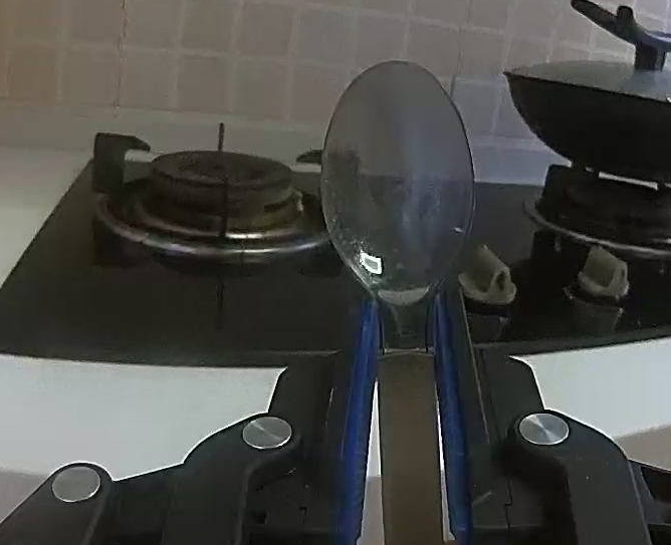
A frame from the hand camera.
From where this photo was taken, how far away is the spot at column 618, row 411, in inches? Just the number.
12.0
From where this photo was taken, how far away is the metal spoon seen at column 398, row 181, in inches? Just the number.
5.1
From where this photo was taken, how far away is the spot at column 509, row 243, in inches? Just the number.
21.5
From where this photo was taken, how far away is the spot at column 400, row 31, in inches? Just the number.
30.6
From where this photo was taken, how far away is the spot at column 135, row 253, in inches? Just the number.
17.1
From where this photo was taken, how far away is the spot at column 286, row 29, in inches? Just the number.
29.4
